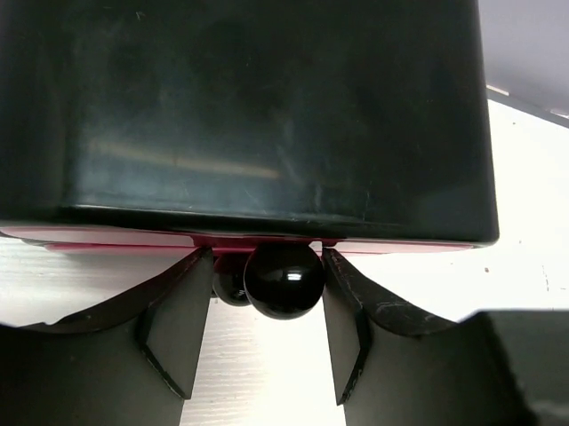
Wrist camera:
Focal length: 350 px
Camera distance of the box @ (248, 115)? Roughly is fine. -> 11 cm
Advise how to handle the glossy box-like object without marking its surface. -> Grip it gently and avoid scraping it.
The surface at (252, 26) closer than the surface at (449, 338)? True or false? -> False
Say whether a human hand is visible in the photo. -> No, none is visible.
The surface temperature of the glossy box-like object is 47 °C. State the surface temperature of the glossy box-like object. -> Its surface temperature is 47 °C.
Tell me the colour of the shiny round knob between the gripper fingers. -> The shiny round knob is black.
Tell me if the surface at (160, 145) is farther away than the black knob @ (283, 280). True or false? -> False
